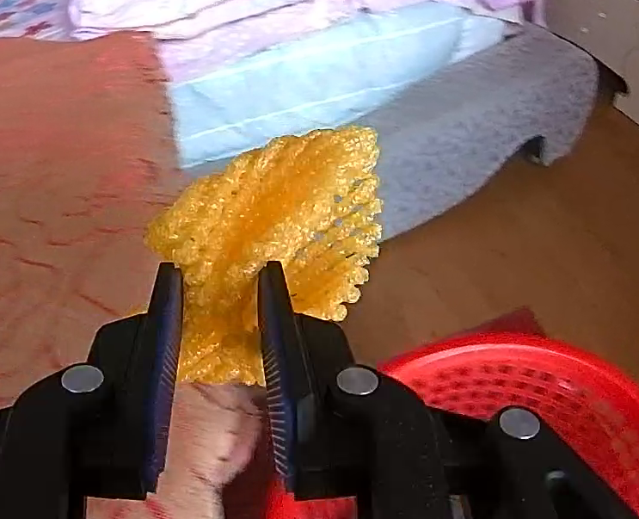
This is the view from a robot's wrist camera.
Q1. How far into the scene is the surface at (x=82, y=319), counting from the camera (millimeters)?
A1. 220

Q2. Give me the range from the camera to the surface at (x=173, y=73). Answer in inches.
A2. 28.5

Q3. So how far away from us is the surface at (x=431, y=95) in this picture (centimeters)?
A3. 91.1

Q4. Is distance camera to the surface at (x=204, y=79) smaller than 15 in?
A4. No.

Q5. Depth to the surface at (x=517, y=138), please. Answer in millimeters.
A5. 1022

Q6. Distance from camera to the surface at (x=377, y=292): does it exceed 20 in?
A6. Yes.

